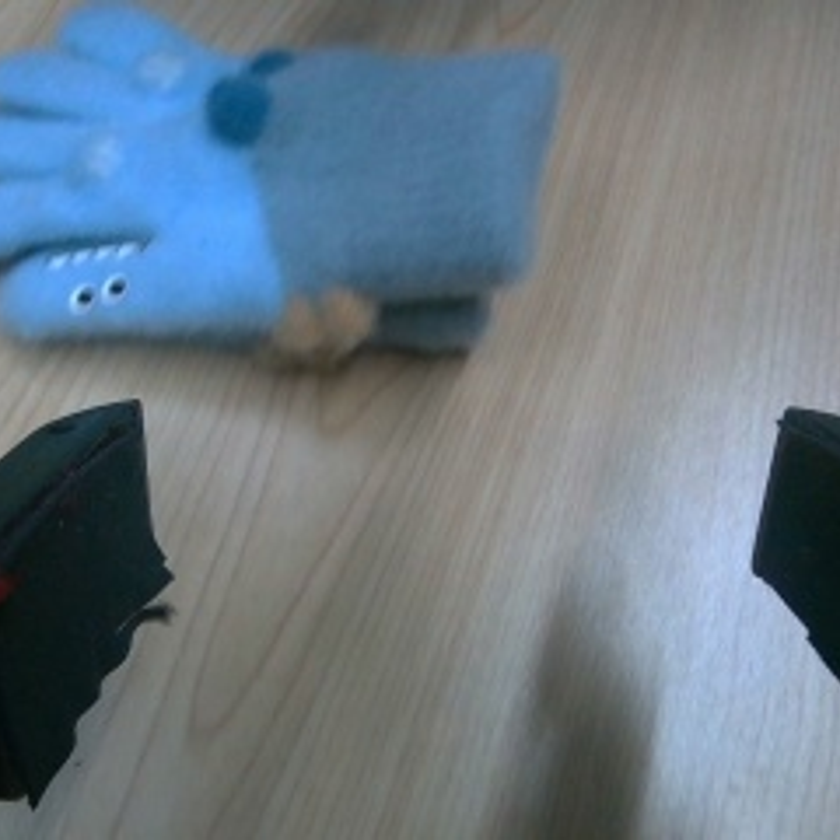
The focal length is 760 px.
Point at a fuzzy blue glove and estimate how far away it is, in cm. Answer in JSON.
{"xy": [218, 197], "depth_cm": 15.1}
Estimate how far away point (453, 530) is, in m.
0.140
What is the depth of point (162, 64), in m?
0.169
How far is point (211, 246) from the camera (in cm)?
14.7
